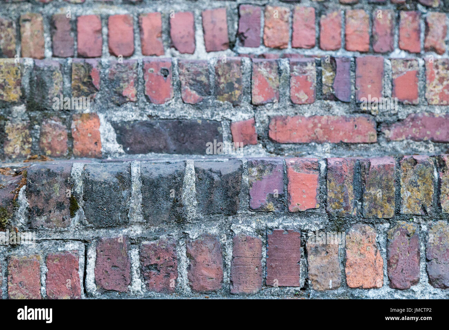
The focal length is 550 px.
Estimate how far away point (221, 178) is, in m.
0.883
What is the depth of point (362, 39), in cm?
99.5
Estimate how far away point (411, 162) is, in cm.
90.7
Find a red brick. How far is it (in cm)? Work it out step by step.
Pixel: (322, 128)
Opposite edges: (269, 128), (375, 129)
Apparent span = sqrt((375 - 269)^2 + (129 - 128)^2) = 106 px
Physical span: about 18.7 cm
Distance = focal length * physical span / apparent span = 550 * 18.7 / 106 = 97.0 cm
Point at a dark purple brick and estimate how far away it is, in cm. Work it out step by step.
Pixel: (403, 255)
Opposite edges: (402, 288), (403, 221)
Apparent span = sqrt((403 - 402)^2 + (288 - 221)^2) = 67 px
Physical span: about 11.2 cm
Distance = focal length * physical span / apparent span = 550 * 11.2 / 67 = 91.9 cm
